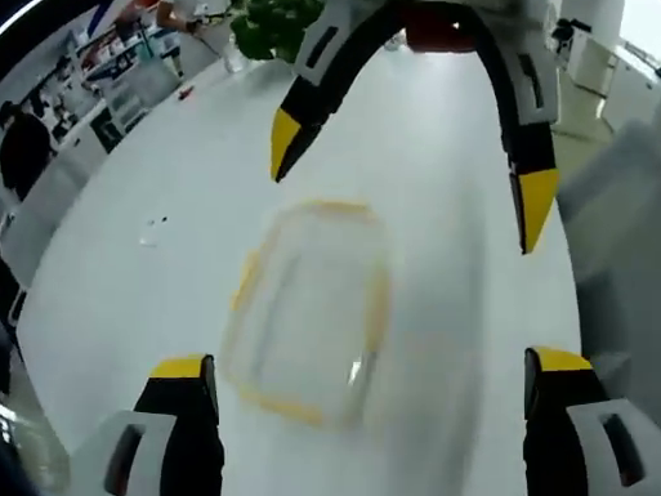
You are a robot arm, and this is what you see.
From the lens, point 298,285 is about 292 mm away.
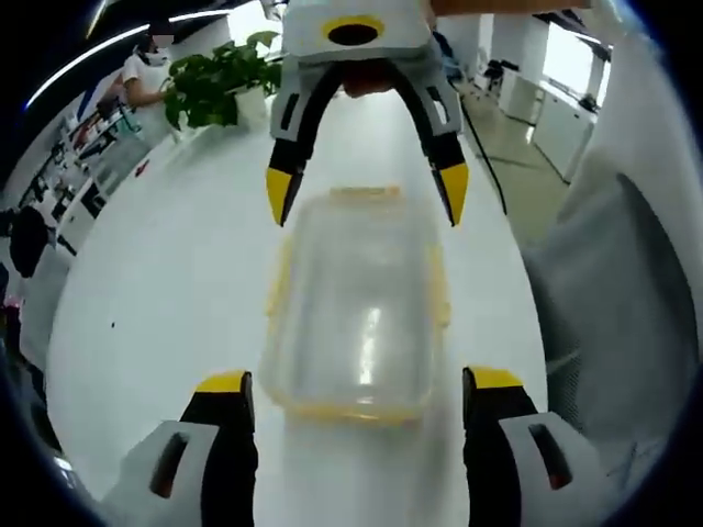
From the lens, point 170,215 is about 330 mm away.
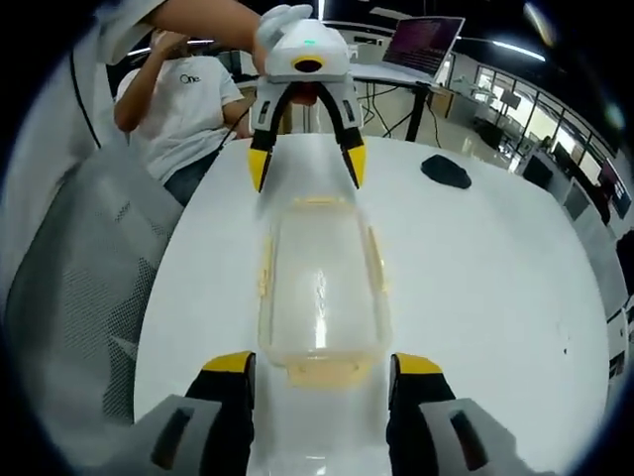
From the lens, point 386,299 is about 188 mm away.
